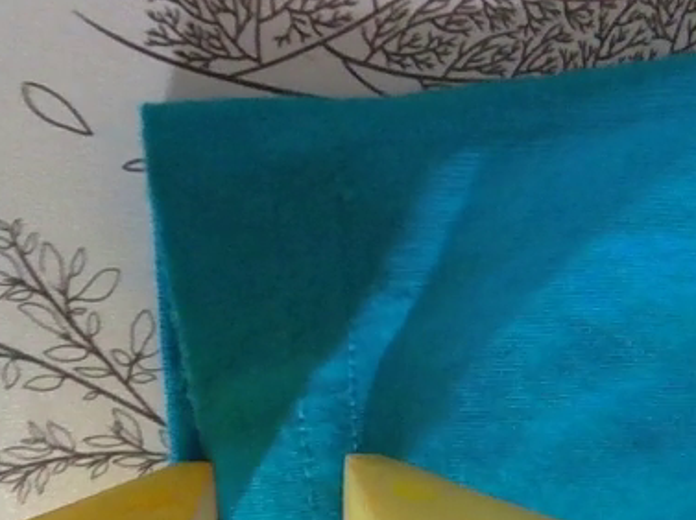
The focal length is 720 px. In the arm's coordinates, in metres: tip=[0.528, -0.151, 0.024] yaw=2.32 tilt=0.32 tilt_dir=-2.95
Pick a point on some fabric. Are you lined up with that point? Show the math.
Fabric: at (562, 294)
Where the gripper would land: (279, 492)
Error right in the picture ≈ 0.038 m
Error up in the picture ≈ 0.025 m
Picture right, in the arm's axes = (cos(yaw), sin(yaw)) = (cos(2.32), sin(2.32)) = (-0.681, 0.732)
Picture up, in the arm's axes = (-sin(yaw), cos(yaw)) = (-0.732, -0.681)
Move = error right × picture right + error up × picture up = 0.038 × (-0.681, 0.732) + 0.025 × (-0.732, -0.681) = (-0.044, 0.011) m
Target = tip + move = (0.528, -0.151) + (-0.044, 0.011) = (0.484, -0.140) m
Length of the move = √((-0.044)² + 0.011²) = 0.045 m
Lined up (within 0.02 m)? 0.045 ≥ 0.02, so no
